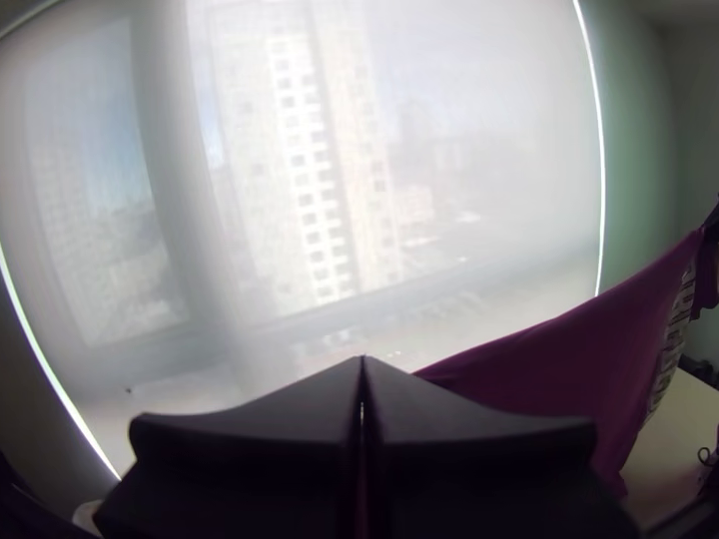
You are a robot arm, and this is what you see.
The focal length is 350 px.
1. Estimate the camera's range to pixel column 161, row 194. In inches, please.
Approximately 25 inches
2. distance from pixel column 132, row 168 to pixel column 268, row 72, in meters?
Approximately 0.36 meters
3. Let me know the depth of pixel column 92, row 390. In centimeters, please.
Approximately 68 centimeters
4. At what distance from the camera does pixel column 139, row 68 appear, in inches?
Approximately 22 inches
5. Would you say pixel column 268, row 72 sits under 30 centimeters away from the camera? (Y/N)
N
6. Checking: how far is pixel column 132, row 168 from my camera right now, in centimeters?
Approximately 61 centimeters
